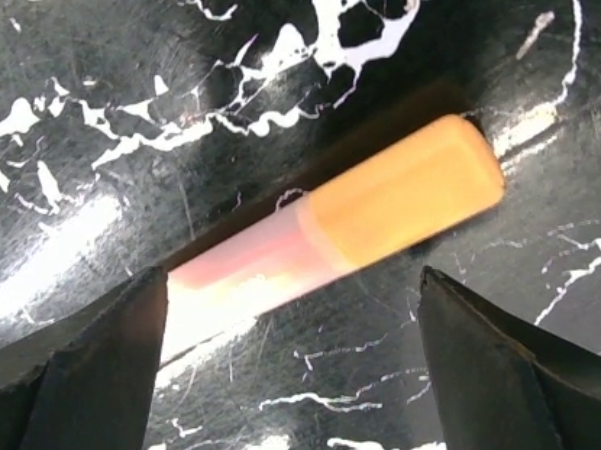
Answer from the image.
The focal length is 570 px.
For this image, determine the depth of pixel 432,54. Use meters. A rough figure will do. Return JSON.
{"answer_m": 0.13}

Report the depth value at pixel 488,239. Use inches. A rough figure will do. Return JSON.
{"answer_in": 6}

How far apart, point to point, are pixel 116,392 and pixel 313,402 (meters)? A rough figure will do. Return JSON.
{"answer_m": 0.10}

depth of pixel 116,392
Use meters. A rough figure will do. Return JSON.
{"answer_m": 0.11}

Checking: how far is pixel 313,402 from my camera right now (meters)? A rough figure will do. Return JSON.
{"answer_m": 0.20}

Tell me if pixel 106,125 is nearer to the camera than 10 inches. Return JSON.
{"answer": true}

